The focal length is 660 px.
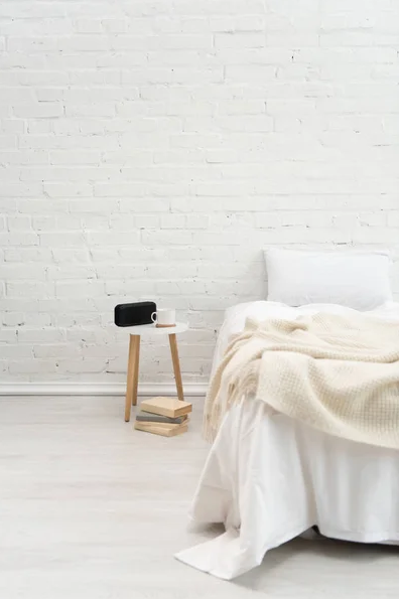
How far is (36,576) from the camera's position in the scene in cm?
179

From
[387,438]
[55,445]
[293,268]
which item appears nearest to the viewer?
[387,438]

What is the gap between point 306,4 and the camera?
376 centimetres

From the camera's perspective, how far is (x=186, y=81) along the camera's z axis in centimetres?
381

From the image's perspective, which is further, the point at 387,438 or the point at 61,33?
the point at 61,33

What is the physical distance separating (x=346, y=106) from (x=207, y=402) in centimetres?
221

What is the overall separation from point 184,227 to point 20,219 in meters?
0.98

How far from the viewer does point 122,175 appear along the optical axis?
3857 millimetres

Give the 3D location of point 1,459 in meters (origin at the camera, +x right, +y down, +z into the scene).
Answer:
(-0.84, 0.68, 2.78)

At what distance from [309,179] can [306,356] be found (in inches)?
79.7

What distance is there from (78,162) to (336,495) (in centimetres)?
264

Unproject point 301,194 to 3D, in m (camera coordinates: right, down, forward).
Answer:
(0.60, -0.62, 3.85)

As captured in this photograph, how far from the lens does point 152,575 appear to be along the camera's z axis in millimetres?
1795

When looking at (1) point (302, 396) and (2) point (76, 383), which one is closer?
(1) point (302, 396)

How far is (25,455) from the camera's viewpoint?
284 centimetres

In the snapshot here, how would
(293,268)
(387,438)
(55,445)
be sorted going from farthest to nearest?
1. (293,268)
2. (55,445)
3. (387,438)

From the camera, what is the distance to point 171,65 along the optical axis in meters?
3.80

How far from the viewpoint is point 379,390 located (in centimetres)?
188

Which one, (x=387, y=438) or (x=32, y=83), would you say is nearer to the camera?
(x=387, y=438)

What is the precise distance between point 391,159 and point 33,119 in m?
2.11

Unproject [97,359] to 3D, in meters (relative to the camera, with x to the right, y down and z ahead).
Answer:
(-0.62, 0.37, 3.96)

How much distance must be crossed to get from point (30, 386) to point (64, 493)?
1.66 m

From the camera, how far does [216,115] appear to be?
3814 millimetres
